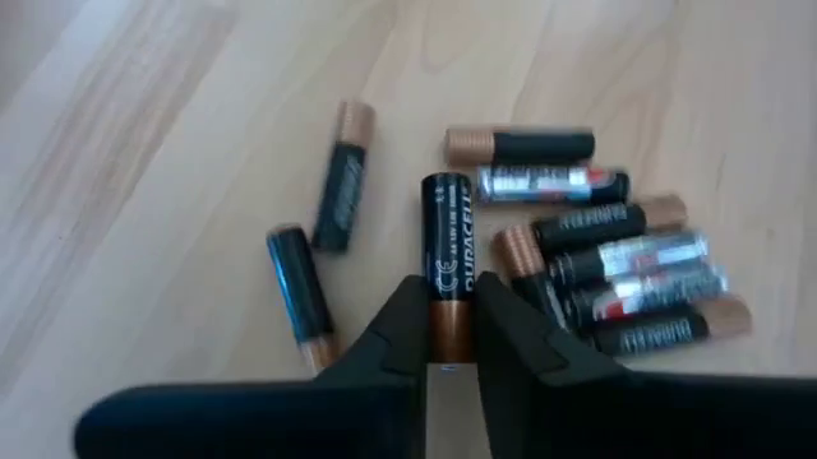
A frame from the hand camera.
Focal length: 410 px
Operator: Give me the longest visible dimension of the battery at x=508, y=184. Give it in centimetres.
Robot: Approx. 4 centimeters
Operator: From the camera, how far is the battery at x=508, y=184 in centimetres?
Robot: Approx. 11 centimeters
